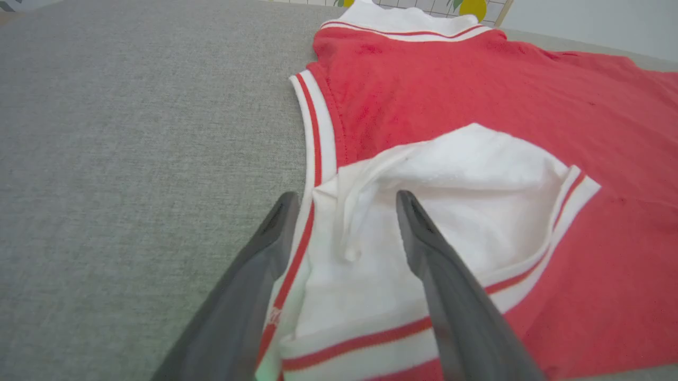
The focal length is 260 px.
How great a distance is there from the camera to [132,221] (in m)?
0.113

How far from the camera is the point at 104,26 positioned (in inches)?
8.10

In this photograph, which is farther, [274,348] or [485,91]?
[485,91]

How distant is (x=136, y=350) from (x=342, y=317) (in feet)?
0.250

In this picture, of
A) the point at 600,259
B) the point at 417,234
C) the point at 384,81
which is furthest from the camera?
the point at 384,81

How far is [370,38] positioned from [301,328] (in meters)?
0.196

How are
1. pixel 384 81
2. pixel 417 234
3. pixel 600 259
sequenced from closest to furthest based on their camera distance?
pixel 417 234 < pixel 600 259 < pixel 384 81

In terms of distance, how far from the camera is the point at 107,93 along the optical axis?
0.156 metres

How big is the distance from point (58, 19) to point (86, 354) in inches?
11.58

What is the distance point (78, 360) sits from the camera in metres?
0.086

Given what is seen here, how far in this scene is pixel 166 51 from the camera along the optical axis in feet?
0.604

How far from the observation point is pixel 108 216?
0.114 meters

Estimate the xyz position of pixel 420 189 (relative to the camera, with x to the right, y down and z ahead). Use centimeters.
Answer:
(4.0, 0.4, 12.3)

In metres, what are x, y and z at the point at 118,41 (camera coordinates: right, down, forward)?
(-0.169, -0.108, 0.191)

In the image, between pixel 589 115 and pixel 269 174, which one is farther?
pixel 589 115

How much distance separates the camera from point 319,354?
0.092 meters

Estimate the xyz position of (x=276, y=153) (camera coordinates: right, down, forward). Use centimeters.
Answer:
(-3.2, -1.5, 13.8)

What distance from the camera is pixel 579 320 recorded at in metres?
0.102

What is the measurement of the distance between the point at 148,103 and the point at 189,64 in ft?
0.140

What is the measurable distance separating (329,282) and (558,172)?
0.129 m

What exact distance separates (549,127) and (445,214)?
0.387 ft

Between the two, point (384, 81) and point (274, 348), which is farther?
point (384, 81)

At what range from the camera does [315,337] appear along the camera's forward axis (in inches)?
3.68
